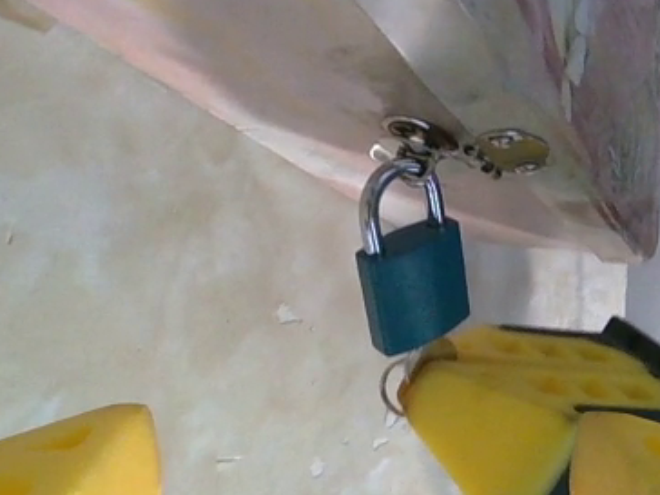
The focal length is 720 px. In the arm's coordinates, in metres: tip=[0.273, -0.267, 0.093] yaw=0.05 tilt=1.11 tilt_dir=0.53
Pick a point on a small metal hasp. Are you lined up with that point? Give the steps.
Small metal hasp: pixel (416, 131)
Where the gripper would land if it went straight down: (1, 361)
Gap right in the image ~ 0.049 m
Gap up in the image ~ 0.044 m
Image right, in the arm's axes = (cos(yaw), sin(yaw)) = (cos(0.05), sin(0.05)) = (0.999, 0.050)
Image up, in the arm's axes = (-sin(yaw), cos(yaw)) = (-0.050, 0.999)
Move = gap right * image right + gap up * image up = 0.049 * (0.999, 0.050) + 0.044 * (-0.050, 0.999) = (0.047, 0.046) m
Target = tip + move = (0.273, -0.267) + (0.047, 0.046) = (0.320, -0.221) m
Length of the move = sqrt(0.047**2 + 0.046**2) = 0.066 m
Lined up (within 0.02 m)? 0.066 >= 0.02, so no
